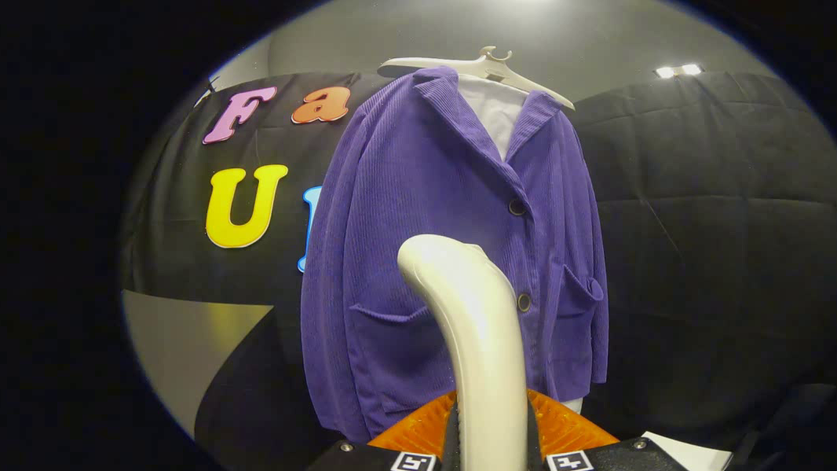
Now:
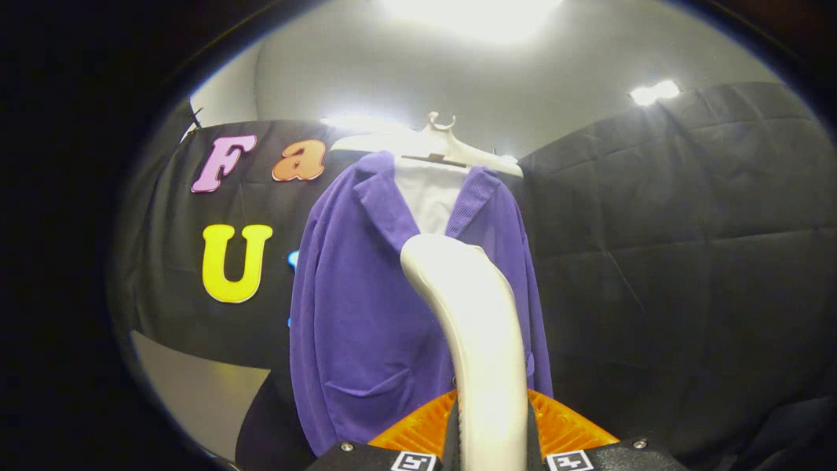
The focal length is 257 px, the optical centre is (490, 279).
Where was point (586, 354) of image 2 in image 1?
[620, 306]
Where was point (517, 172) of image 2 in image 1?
[569, 106]
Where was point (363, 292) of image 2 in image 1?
[420, 184]
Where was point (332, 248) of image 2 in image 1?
[385, 135]
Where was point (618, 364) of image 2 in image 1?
[654, 317]
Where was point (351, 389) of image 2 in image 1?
[387, 314]
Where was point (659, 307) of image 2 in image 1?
[699, 260]
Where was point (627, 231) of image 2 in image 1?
[666, 183]
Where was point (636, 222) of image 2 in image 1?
[675, 175]
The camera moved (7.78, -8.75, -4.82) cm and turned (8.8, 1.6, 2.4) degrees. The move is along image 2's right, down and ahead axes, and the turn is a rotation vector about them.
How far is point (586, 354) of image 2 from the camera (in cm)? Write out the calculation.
Match in image 1: (620, 306)
Lens distortion: too large to triangulate
Estimated depth ~ 75.0 cm
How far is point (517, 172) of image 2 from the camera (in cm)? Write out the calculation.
Match in image 1: (569, 106)
Lens distortion: too large to triangulate
Estimated depth ~ 49.9 cm
